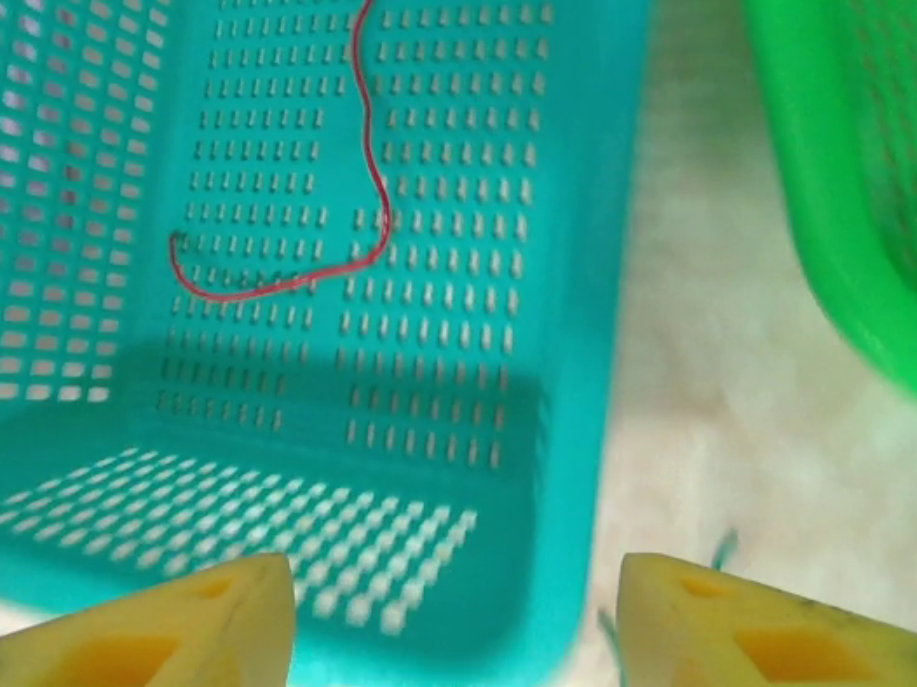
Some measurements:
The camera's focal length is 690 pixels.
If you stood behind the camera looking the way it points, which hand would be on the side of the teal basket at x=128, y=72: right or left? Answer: Left.
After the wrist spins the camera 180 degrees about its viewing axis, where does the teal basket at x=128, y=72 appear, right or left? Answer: Right.
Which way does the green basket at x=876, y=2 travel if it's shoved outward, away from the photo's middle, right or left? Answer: Right.
